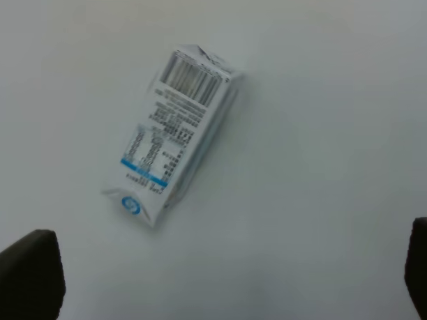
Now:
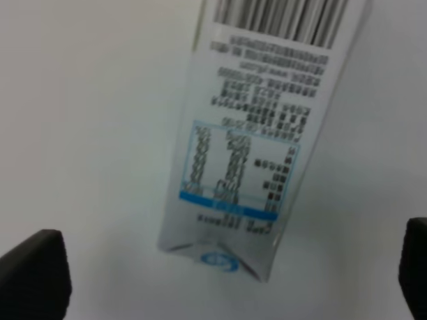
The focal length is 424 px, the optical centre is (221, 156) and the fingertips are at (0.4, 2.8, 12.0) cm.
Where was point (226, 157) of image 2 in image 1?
[149, 146]
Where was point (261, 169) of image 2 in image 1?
[164, 157]
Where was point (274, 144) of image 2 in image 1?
[174, 146]
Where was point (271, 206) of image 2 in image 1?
[165, 178]
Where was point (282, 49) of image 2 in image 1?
[186, 101]
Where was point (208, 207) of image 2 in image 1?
[133, 170]
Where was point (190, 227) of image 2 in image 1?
[120, 179]
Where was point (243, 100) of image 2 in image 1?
[164, 119]
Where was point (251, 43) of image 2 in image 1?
[173, 94]
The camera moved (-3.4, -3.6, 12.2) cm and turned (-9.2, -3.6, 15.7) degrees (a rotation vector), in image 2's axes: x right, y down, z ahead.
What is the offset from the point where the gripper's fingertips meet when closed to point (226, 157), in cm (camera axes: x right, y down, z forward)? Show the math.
In image 1: (149, 146)
Lens distortion: small
Without the rotation = (149, 146) rotated by (9.2, 3.6, -15.7) degrees = (166, 95)
Shift in y = 95 − 157 = -62 px
Pixels from centre = 95 − 156 = -61 px
Depth = (focal length × move down − pixels from centre × move ahead) / shift = (424 × (-3.6) − (-61) × 12.2) / (-62) = (-1526.4 − (-744.2)) / (-62) = -782.2 / (-62) = 12.6 cm
Right of the camera = (x − centre x) × depth / focal length = (226 − 221) × 12.6 / 424 = 0.1 cm
Down from the camera = (y − centre y) × depth / focal length = (157 − 156) × 12.6 / 424 = 0.0 cm
Offset = (right, down, depth) − fingertips = (0.1, 0.0, 12.6) − (0.4, 2.8, 12.0) = (-0.3, -2.8, 0.6) cm
Between the fingers? no
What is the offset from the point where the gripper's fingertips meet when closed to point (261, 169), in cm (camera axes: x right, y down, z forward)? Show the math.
In image 1: (164, 157)
Lens distortion: small
Without the rotation = (164, 157) rotated by (9.2, 3.6, -15.7) degrees = (183, 101)
Shift in x = 183 − 261 = -78 px
Pixels from centre = 183 − 221 = -38 px
Depth = (focal length × move right − pixels from centre × move ahead) / shift = (424 × (-3.4) − (-38) × 12.2) / (-78) = (-1441.6 − (-463.6)) / (-78) = -978 / (-78) = 12.5 cm
Right of the camera = (x − centre x) × depth / focal length = (261 − 221) × 12.5 / 424 = 1.2 cm
Down from the camera = (y − centre y) × depth / focal length = (169 − 156) × 12.5 / 424 = 0.4 cm
Offset = (right, down, depth) − fingertips = (1.2, 0.4, 12.5) − (0.4, 2.8, 12.0) = (0.8, -2.4, 0.5) cm
Between the fingers? no
